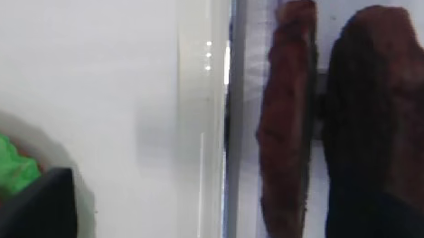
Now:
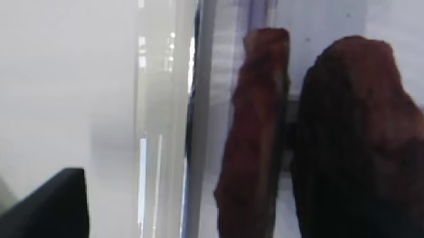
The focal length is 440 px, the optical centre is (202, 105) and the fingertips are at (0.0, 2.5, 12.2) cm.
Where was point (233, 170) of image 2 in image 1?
[272, 112]
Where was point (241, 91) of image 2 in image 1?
[276, 49]
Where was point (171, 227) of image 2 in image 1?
[213, 208]
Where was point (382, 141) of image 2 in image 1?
[401, 84]
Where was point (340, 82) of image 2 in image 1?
[363, 43]
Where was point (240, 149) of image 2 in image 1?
[277, 95]
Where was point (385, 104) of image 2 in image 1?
[403, 56]
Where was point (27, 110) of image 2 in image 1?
[83, 87]
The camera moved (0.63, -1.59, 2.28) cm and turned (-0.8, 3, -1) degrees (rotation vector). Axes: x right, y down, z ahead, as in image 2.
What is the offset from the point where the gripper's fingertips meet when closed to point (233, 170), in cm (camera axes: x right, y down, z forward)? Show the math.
Same point in image 1: (272, 112)
Lens distortion: small
Corrected for the turn = (272, 112) rotated by (0.8, -3, 1) degrees = (248, 107)
Disparity in y = 107 - 170 = -63 px
Pixels from centre = 107 - 105 = 2 px
Depth = (focal length * move down - pixels from centre * move ahead) / disparity = (440 * (-1.59) - 2 * 2.28) / (-63) = (-699.6 - 4.56) / (-63) = -704.16 / (-63) = 11.2 cm
Right of the camera = (x - centre x) * depth / focal length = (233 - 202) * 11.2 / 440 = 0.8 cm
Down from the camera = (y - centre y) * depth / focal length = (170 - 105) * 11.2 / 440 = 1.7 cm
From the fingertips = (right, down, depth) - fingertips = (0.8, 1.7, 11.2) - (0.0, 2.5, 12.2) = (0.8, -0.8, -1.0) cm
Is that point where the fingertips would close? maybe
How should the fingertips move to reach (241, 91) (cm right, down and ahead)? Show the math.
Same point in image 1: (276, 49)
Lens distortion: small
Corrected for the turn = (276, 49) rotated by (0.8, -3, 1) degrees = (254, 44)
Disparity in y = 44 - 91 = -47 px
Pixels from centre = 44 - 105 = -61 px
Depth = (focal length * move down - pixels from centre * move ahead) / disparity = (440 * (-1.59) - (-61) * 2.28) / (-47) = (-699.6 - (-139.08)) / (-47) = -560.52 / (-47) = 11.9 cm
Right of the camera = (x - centre x) * depth / focal length = (241 - 202) * 11.9 / 440 = 1.1 cm
Down from the camera = (y - centre y) * depth / focal length = (91 - 105) * 11.9 / 440 = -0.4 cm
From the fingertips = (right, down, depth) - fingertips = (1.1, -0.4, 11.9) - (0.0, 2.5, 12.2) = (1.1, -2.9, -0.3) cm
Is that point where the fingertips would close? no
